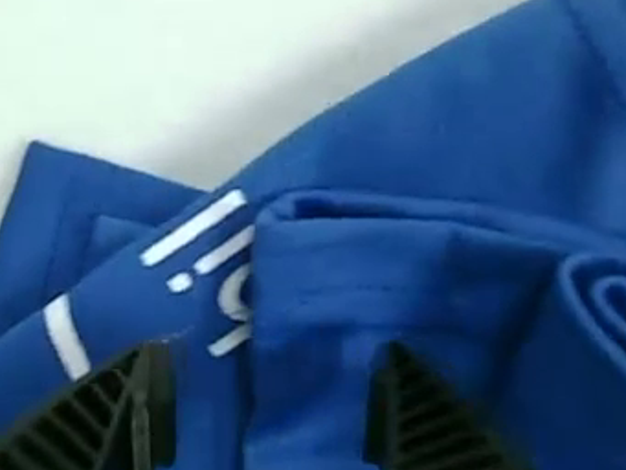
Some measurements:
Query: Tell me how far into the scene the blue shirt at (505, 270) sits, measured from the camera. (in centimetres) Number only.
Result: 13.0
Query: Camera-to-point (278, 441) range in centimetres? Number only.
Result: 13.7
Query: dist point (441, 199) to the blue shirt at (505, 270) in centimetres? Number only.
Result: 1.4
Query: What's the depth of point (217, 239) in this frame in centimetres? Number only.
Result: 13.1
